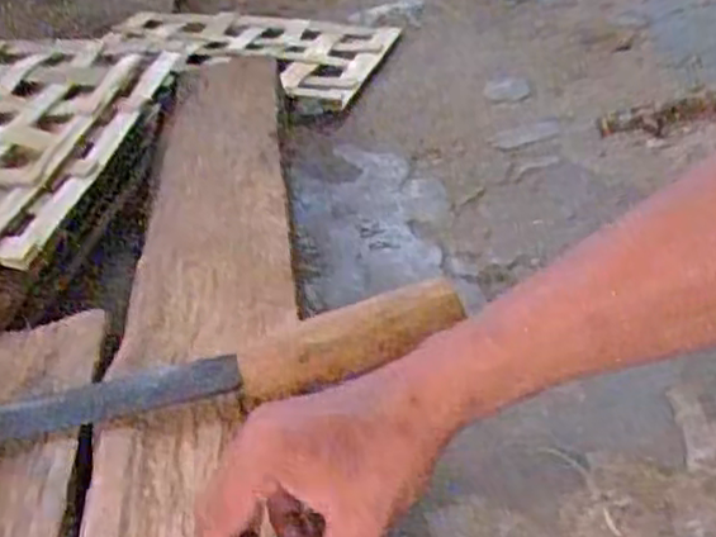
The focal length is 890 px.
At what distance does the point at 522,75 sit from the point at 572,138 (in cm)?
15.8

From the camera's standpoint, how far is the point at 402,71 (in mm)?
978

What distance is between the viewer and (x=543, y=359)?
15.23 inches

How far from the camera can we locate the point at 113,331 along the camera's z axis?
1.880ft

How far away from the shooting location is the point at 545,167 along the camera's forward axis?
2.586 feet

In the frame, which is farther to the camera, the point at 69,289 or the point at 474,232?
the point at 474,232

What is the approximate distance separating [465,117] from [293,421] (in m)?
0.542

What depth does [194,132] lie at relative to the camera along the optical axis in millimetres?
722

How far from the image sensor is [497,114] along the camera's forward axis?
0.876 meters

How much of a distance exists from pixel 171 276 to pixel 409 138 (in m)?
0.319

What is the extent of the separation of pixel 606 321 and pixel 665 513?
0.179 metres

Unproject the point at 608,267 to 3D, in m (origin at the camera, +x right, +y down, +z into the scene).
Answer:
(0.107, 0.000, 0.381)

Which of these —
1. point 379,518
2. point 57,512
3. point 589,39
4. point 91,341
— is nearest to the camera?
point 379,518

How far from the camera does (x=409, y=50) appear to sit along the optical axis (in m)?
1.037

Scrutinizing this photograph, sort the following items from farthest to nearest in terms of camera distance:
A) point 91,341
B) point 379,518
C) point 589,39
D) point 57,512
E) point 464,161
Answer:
point 589,39, point 464,161, point 91,341, point 57,512, point 379,518

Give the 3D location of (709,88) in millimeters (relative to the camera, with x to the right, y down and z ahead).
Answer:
(360, -185, 918)

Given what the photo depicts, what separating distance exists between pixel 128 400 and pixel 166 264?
0.432 ft

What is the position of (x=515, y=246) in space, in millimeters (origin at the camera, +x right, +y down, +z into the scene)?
(123, -17, 698)

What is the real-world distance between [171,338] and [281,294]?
7.7 cm

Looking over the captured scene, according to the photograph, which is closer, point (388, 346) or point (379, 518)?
point (379, 518)

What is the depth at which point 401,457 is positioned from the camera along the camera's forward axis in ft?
1.256

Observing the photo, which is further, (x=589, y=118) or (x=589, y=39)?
(x=589, y=39)

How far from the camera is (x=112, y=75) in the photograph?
785 millimetres
